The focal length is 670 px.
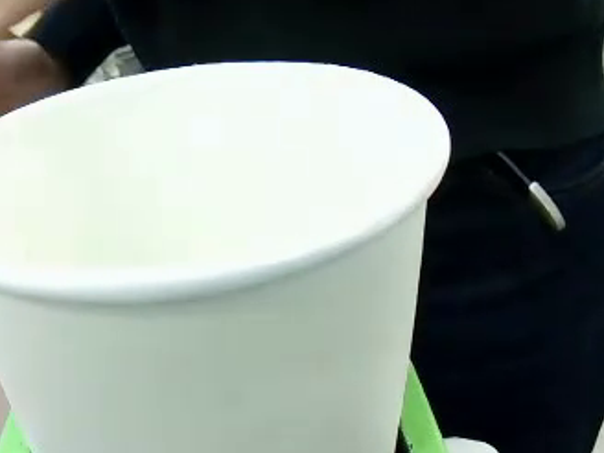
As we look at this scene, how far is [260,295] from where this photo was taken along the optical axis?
71mm

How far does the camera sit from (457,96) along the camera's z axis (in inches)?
12.43

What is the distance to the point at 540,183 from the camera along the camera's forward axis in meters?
0.336

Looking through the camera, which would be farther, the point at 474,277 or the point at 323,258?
the point at 474,277

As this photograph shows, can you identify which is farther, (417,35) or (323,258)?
(417,35)

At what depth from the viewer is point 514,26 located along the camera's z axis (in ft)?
0.963

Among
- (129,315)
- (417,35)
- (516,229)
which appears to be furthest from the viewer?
(516,229)

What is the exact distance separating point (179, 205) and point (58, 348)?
6.3 cm

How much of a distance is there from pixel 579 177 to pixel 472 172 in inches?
2.55

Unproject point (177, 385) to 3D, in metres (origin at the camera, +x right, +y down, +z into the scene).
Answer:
(-0.014, 0.018, 0.075)

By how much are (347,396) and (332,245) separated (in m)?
0.025

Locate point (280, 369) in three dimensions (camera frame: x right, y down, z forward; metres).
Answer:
(-0.002, 0.017, 0.078)

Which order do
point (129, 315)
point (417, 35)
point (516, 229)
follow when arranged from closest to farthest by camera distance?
point (129, 315) → point (417, 35) → point (516, 229)

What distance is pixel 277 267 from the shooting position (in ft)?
0.230

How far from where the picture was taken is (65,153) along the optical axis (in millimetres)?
121

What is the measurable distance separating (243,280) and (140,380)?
18 millimetres

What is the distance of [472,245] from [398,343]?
26.9cm

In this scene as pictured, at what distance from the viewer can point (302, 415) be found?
0.083m

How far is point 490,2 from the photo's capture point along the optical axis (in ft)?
0.954

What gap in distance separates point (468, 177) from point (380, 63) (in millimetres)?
74

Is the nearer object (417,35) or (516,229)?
(417,35)

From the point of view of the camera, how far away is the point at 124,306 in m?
0.069

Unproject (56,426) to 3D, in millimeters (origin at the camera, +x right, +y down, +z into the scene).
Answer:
(-32, 27, 83)
